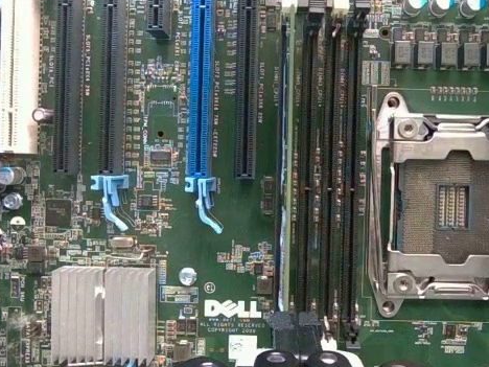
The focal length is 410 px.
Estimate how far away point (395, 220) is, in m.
0.19
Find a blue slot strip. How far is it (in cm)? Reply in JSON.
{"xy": [201, 183], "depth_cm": 18.0}
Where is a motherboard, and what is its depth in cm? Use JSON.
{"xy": [222, 125], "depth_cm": 19.2}
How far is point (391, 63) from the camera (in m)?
0.19
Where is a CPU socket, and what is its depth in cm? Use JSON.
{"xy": [453, 209], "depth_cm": 18.9}
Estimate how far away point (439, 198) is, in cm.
18.9
